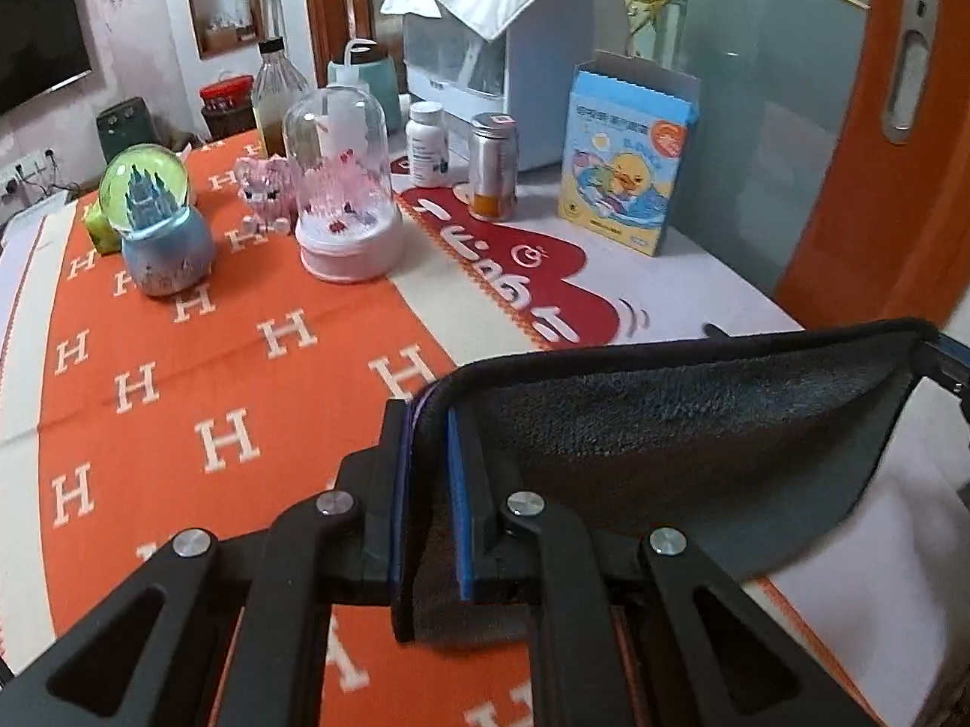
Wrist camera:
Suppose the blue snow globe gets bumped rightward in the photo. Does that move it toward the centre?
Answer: yes
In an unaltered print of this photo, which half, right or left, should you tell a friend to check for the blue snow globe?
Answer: left
